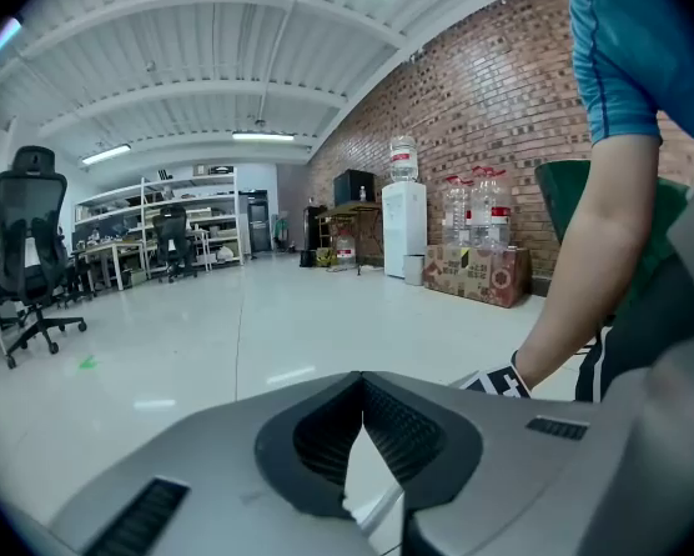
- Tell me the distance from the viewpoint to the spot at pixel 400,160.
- 1.51 m or so.
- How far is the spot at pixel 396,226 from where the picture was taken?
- 1.62 m from the camera.
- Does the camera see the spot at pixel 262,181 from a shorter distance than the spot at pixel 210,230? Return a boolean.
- False
